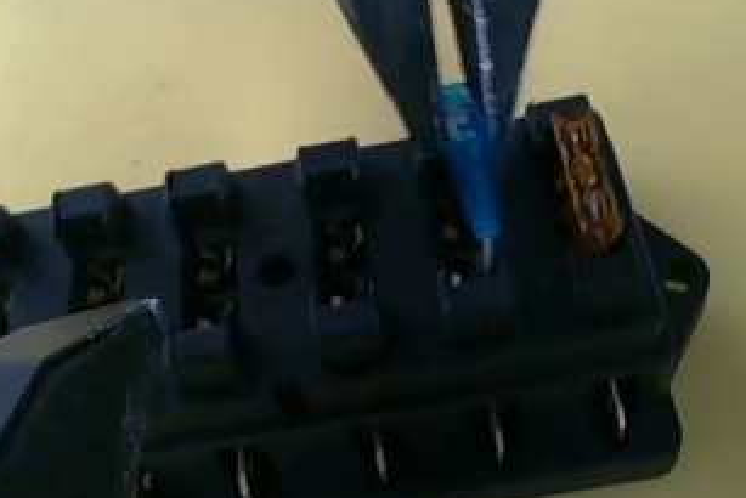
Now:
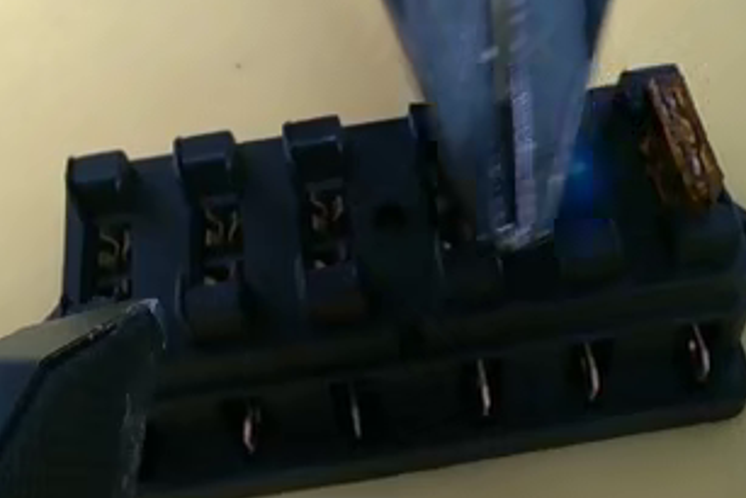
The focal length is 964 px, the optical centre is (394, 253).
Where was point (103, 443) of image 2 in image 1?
on the gripper
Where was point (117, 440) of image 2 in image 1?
on the gripper
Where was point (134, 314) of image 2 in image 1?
on the gripper
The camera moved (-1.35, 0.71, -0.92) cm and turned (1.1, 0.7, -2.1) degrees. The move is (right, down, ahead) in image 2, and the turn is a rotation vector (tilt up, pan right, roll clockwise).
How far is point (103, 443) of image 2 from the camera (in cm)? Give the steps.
Match in image 1: it moves with the camera, so can't triangulate
Estimated depth ≈ 8.5 cm
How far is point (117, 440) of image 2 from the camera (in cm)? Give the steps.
Match in image 1: it moves with the camera, so can't triangulate
Estimated depth ≈ 8.9 cm
